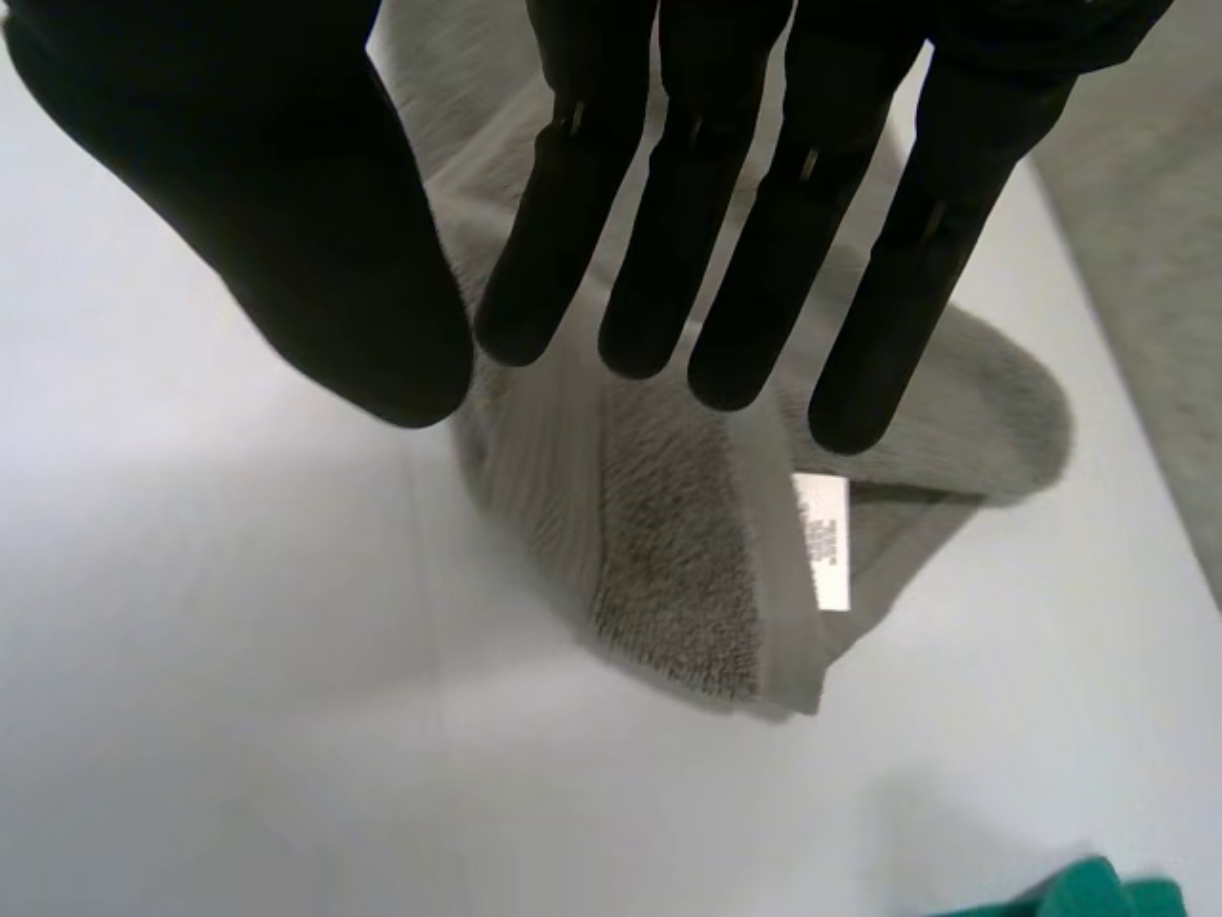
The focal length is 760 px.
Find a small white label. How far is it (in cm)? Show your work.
Position in the image: (821, 491)
Endpoints: (819, 475), (824, 611)
Size in the image = sqrt((824 - 819)^2 + (611 - 475)^2) = 136 px
Actual size: about 5.9 cm
Distance = focal length * actual size / size in the image = 760 * 5.9 / 136 = 33.0 cm
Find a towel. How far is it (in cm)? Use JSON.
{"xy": [655, 572], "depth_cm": 27.3}
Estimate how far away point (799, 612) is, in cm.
29.1
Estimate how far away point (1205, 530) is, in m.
0.504
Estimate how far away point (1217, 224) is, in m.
0.493
